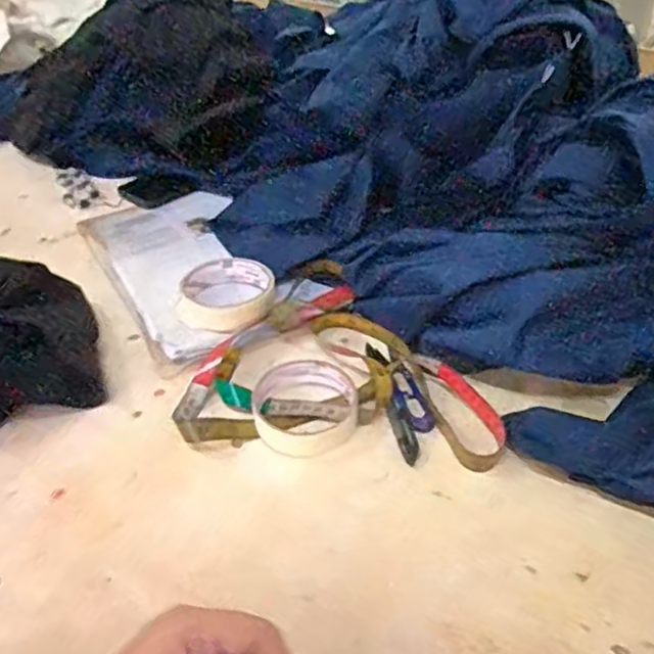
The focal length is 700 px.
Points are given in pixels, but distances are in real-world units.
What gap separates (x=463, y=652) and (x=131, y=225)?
1.960 feet

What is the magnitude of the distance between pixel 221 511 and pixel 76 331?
0.804ft

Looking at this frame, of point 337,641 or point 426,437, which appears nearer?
point 337,641

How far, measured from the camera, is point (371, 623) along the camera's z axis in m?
0.425

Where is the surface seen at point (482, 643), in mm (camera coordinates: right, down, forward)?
(93, 188, 414)

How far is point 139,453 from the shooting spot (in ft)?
1.785

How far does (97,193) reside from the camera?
0.875 m

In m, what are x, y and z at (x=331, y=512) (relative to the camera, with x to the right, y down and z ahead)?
(0.003, 0.131, 0.491)

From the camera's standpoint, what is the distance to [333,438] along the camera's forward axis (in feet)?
1.772

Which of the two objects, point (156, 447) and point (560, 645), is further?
point (156, 447)

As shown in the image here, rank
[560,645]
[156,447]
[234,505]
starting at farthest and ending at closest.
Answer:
[156,447]
[234,505]
[560,645]

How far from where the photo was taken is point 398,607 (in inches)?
17.01

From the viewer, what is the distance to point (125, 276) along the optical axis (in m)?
0.725

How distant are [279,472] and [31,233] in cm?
48.3

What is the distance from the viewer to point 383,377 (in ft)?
1.832

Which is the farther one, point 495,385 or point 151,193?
point 151,193

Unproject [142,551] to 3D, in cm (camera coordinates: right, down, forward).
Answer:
(-12.5, 15.2, 47.2)

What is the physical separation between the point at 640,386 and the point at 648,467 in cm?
7.4

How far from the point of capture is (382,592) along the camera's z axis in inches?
17.38

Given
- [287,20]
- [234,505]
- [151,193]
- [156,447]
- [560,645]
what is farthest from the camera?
[287,20]

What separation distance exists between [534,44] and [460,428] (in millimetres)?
408

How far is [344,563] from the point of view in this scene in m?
0.459

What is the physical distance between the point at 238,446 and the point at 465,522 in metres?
0.180
